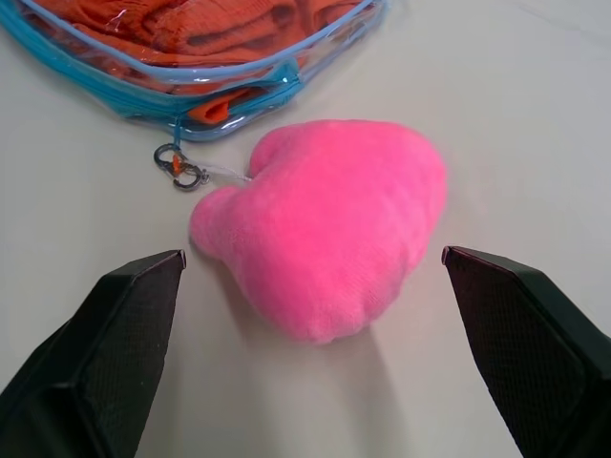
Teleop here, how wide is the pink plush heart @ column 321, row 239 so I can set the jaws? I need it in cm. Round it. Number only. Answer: 8
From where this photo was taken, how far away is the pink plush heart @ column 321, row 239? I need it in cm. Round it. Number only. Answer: 11
